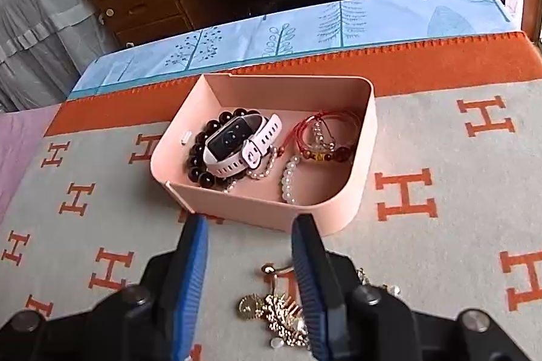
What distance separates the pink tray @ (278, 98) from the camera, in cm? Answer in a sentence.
The pink tray @ (278, 98) lies at roughly 35.3 centimeters from the camera.

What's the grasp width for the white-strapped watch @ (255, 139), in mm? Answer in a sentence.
The estimated width of the white-strapped watch @ (255, 139) is 73 millimeters.

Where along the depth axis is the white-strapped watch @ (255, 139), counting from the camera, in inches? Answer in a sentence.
The distance from the camera to the white-strapped watch @ (255, 139) is 11.6 inches.

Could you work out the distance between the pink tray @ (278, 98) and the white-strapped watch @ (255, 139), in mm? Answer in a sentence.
The 3D distance between the pink tray @ (278, 98) and the white-strapped watch @ (255, 139) comes to 72 millimeters.

